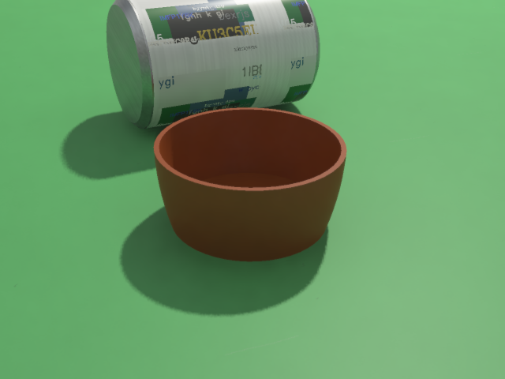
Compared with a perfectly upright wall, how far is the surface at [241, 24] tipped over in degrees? 40°
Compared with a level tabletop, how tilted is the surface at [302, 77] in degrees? 74°
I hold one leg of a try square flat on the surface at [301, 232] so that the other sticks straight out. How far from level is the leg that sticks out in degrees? 11°
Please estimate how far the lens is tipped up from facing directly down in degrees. 61°
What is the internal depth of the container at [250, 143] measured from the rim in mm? 32 mm
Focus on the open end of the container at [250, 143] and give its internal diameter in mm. 77 mm
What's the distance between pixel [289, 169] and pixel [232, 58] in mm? 77 mm
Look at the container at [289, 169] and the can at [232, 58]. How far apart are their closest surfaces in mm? 43 mm
